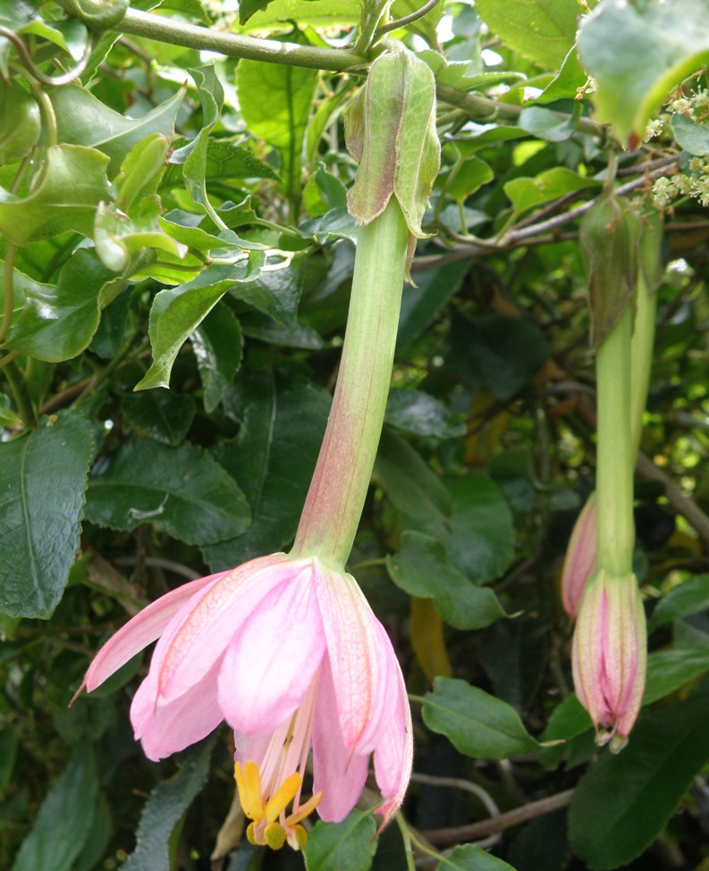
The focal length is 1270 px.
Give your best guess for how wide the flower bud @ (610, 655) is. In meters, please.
0.018

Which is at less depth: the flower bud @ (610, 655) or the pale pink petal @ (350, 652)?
pale pink petal

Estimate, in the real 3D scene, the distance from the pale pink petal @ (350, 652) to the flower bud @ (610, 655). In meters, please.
0.090

